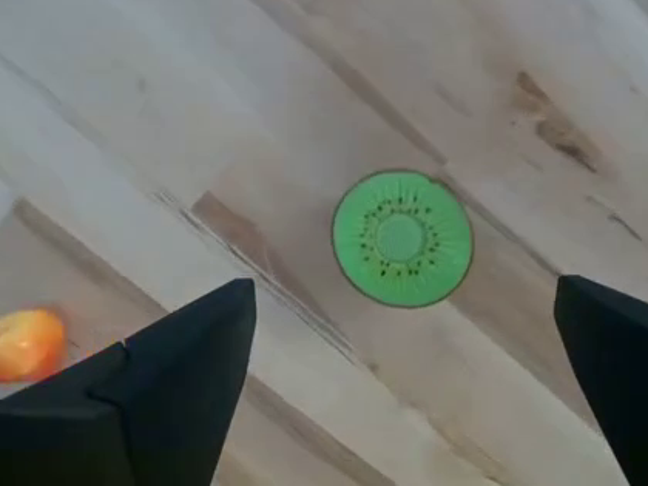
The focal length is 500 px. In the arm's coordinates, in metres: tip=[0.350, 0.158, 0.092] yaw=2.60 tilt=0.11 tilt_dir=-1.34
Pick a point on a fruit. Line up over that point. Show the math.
Fruit: pixel (405, 246)
Where the gripper would land: (413, 208)
Error right in the image ≈ -0.003 m
Error up in the image ≈ -0.012 m
Image right, in the arm's axes = (cos(yaw), sin(yaw)) = (cos(2.60), sin(2.60)) = (-0.857, 0.516)
Image up, in the arm's axes = (-sin(yaw), cos(yaw)) = (-0.516, -0.857)
Move = error right * image right + error up * image up = -0.003 * (-0.857, 0.516) + (-0.012) * (-0.516, -0.857) = (0.009, 0.009) m
New position = tip + move = (0.350, 0.158) + (0.009, 0.009) = (0.359, 0.167) m
Distance to move = sqrt(0.009^2 + 0.009^2) = 0.013 m
Lined up before the move (within 0.02 m)? 0.013 < 0.02, so yes
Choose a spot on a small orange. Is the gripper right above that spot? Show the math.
Small orange: pixel (20, 352)
Where the gripper would land: (413, 208)
Error right in the image ≈ -0.155 m
Error up in the image ≈ -0.064 m
Image right, in the arm's axes = (cos(yaw), sin(yaw)) = (cos(2.60), sin(2.60)) = (-0.857, 0.516)
Image up, in the arm's axes = (-sin(yaw), cos(yaw)) = (-0.516, -0.857)
Move = error right * image right + error up * image up = -0.155 * (-0.857, 0.516) + (-0.064) * (-0.516, -0.857) = (0.166, -0.025) m
New position = tip + move = (0.350, 0.158) + (0.166, -0.025) = (0.516, 0.133) m
Distance to move = sqrt(0.166^2 + (-0.025)^2) = 0.168 m
Lined up (within 0.02 m)? 0.168 >= 0.02, so no
